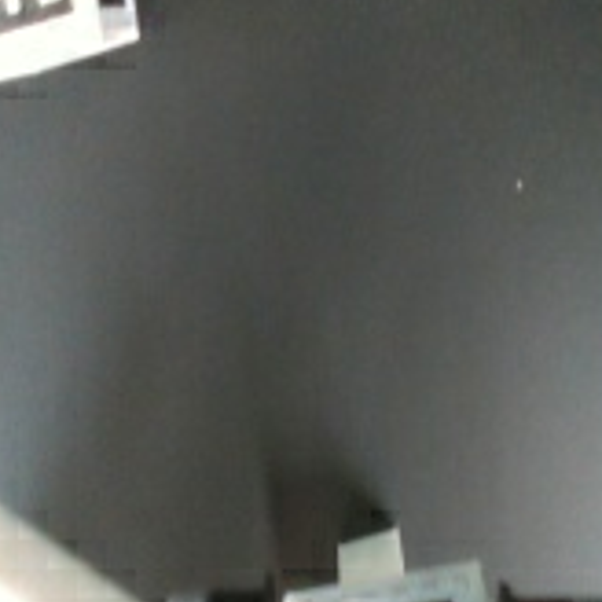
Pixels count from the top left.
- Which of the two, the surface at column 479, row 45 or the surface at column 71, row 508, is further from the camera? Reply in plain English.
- Farther: the surface at column 71, row 508
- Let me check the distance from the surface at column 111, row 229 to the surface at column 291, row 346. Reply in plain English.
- It comes to 5.7 centimetres.
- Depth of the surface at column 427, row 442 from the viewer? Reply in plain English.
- Looks like 18.5 centimetres.
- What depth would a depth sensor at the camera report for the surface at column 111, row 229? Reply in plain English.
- Maybe 17.8 centimetres.
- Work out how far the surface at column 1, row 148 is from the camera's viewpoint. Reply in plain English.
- I'd say 17.6 centimetres.
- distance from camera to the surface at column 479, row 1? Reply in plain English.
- Its depth is about 16.4 centimetres.
